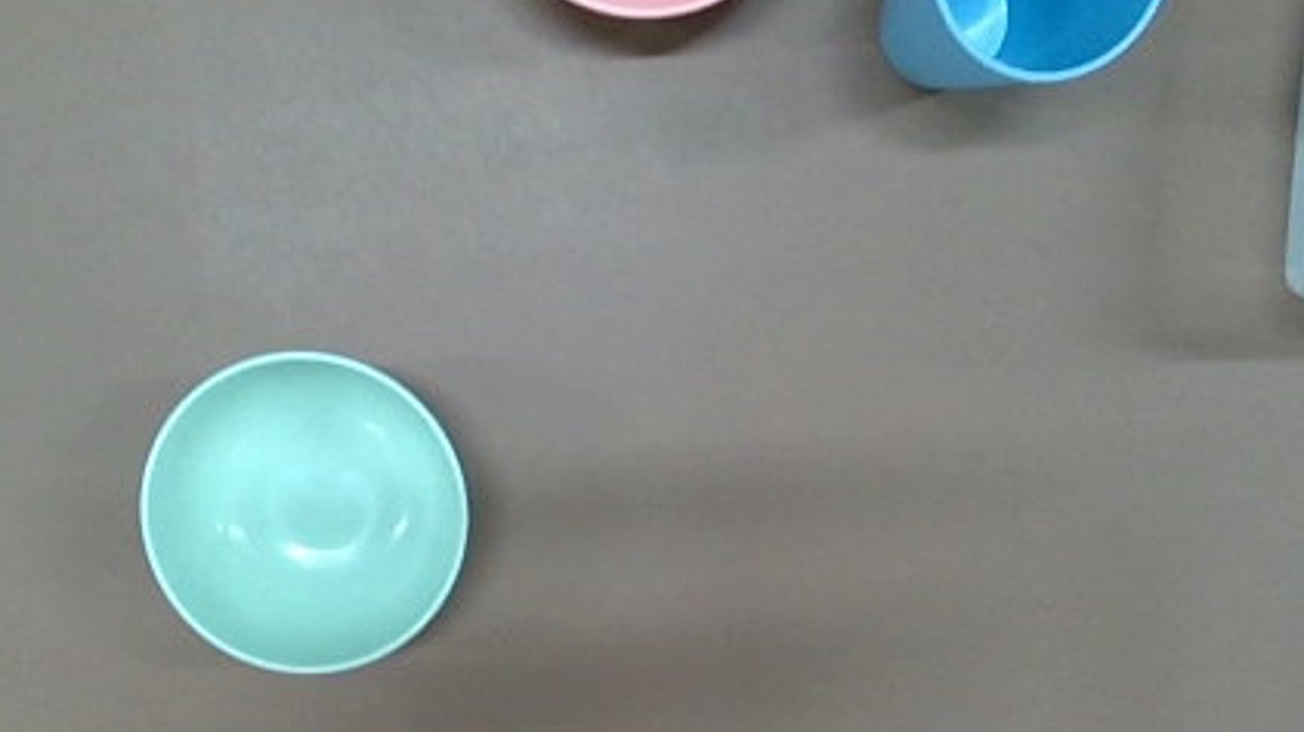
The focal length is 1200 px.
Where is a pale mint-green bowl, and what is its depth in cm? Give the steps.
Location: (304, 486)
Edges: (143, 512), (468, 512)
Apparent size = 468 - 143 = 325 px
Actual size ~ 13.7 cm
Depth = focal length * actual size / apparent size = 1200 * 13.7 / 325 = 50.6 cm
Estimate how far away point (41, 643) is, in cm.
55.6
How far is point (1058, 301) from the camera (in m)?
0.529
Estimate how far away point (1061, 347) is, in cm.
53.3
